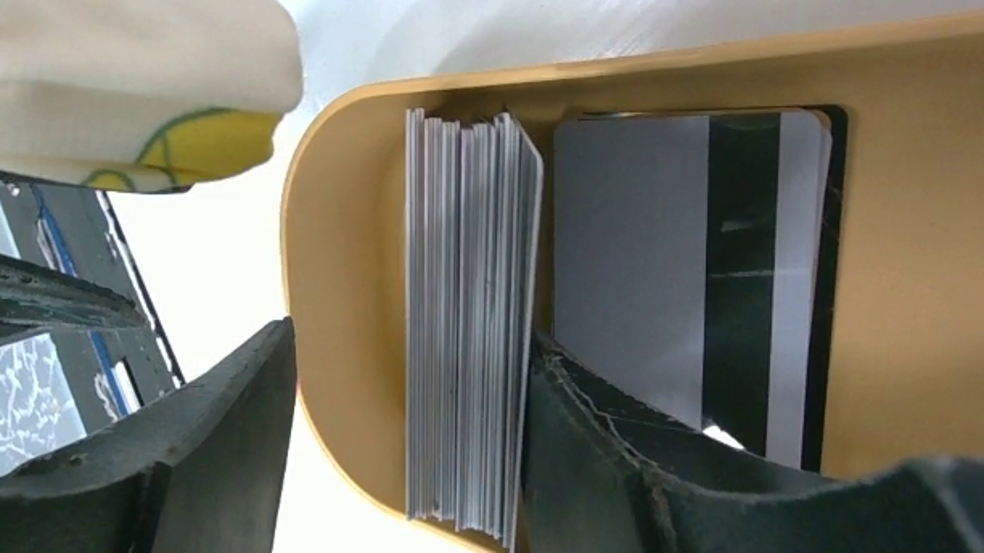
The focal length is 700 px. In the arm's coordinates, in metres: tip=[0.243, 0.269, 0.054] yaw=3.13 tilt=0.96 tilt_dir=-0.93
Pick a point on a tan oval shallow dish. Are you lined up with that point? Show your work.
Tan oval shallow dish: at (962, 333)
Going straight down, the gripper lands at: (410, 328)
Offset right in the picture ~ 0.093 m
Offset up in the picture ~ 0.008 m
Picture right, in the arm's axes = (cos(yaw), sin(yaw)) = (cos(3.13), sin(3.13)) = (-1.000, 0.012)
Picture up, in the arm's axes = (-sin(yaw), cos(yaw)) = (-0.012, -1.000)
Move = offset right * picture right + offset up * picture up = 0.093 * (-1.000, 0.012) + 0.008 * (-0.012, -1.000) = (-0.093, -0.007) m
Target = tip + move = (0.243, 0.269) + (-0.093, -0.007) = (0.150, 0.262) m
Length of the move = sqrt((-0.093)**2 + (-0.007)**2) = 0.093 m
Lined up (within 0.02 m)? 0.093 >= 0.02, so no
